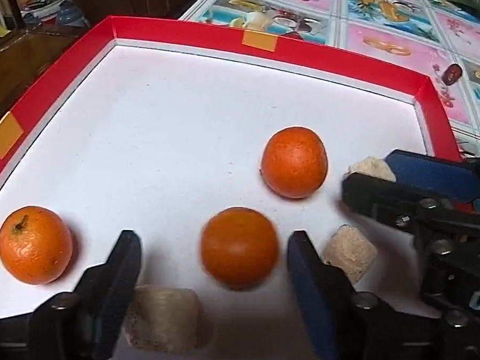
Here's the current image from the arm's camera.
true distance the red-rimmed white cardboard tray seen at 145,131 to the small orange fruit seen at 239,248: 10.1 centimetres
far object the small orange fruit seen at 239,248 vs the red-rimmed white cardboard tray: the red-rimmed white cardboard tray
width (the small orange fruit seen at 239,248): 3.1 centimetres
